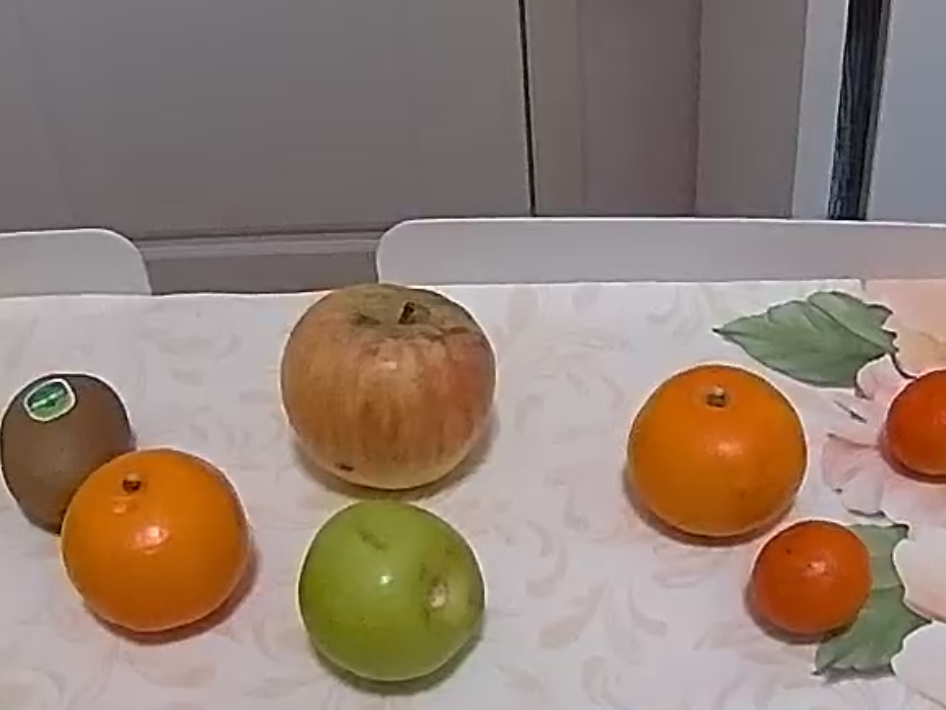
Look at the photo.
Edge to edge, the green apple @ [392, 593] spans 5.4cm.
Of the green apple @ [392, 593] and the kiwi @ [66, 425], the one with the larger depth is the kiwi.
